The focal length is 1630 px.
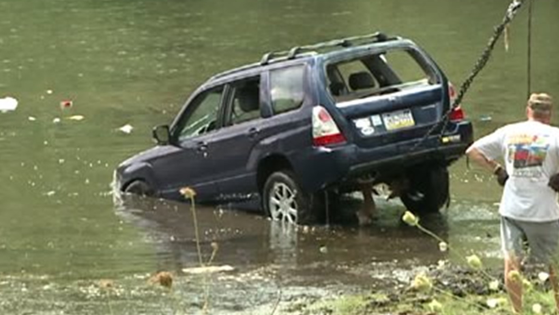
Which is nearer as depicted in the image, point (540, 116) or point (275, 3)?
point (540, 116)

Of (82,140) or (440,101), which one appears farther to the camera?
(82,140)

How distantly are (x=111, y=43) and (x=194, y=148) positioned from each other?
1739 centimetres

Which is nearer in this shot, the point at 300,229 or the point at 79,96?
the point at 300,229

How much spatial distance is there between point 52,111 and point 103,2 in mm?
19516

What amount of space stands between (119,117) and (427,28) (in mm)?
11780

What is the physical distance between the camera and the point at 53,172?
19.5 m

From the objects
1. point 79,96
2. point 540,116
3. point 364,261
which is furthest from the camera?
point 79,96

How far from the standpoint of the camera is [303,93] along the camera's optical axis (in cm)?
1575

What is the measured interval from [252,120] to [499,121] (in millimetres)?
6469

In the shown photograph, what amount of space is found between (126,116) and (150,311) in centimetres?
1191

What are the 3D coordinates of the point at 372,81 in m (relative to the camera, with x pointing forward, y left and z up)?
(16.25, -0.93, 0.75)

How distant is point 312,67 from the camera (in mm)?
15771

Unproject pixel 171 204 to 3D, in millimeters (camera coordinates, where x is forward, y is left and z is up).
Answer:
(17805, 1181, -508)

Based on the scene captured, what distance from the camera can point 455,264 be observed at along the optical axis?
13942 millimetres

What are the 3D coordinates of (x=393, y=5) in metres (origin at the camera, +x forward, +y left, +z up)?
(39.90, -2.79, 3.72)

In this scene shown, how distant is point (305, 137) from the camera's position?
51.5 ft

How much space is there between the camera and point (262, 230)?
16183 millimetres

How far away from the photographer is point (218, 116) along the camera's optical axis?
1712 centimetres

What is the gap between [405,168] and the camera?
16.0 m

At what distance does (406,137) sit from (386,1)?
26.0 metres

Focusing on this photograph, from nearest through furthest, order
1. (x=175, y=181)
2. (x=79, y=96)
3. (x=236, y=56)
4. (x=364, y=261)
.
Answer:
1. (x=364, y=261)
2. (x=175, y=181)
3. (x=79, y=96)
4. (x=236, y=56)

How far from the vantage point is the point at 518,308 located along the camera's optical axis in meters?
9.51
